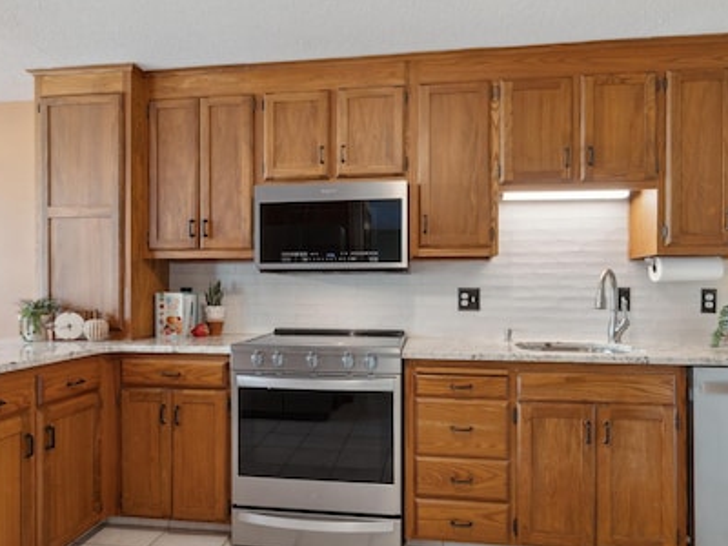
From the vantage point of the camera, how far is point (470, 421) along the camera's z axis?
8.03ft

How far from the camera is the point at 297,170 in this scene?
2917 millimetres

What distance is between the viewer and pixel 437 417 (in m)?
2.47

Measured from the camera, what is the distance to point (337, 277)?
10.4 feet

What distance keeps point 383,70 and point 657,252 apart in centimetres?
162

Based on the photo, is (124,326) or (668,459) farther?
(124,326)

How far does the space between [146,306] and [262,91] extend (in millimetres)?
1334

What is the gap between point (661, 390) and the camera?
7.71 ft

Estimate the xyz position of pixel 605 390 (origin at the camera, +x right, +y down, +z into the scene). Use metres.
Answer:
(1.04, 0.51, 2.38)

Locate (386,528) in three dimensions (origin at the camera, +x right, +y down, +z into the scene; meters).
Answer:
(0.10, 1.14, 2.40)

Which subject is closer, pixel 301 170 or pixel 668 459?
pixel 668 459

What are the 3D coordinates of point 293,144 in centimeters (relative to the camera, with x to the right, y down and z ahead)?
(-37, -67, 293)

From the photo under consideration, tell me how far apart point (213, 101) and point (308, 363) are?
1.52 meters

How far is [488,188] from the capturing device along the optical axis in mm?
2777

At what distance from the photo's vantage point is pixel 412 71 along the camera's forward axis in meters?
2.85

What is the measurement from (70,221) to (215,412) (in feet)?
4.37

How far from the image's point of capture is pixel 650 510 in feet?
7.65

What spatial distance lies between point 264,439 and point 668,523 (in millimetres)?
1788

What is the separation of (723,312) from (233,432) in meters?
2.46

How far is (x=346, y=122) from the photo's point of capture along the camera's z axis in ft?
9.46
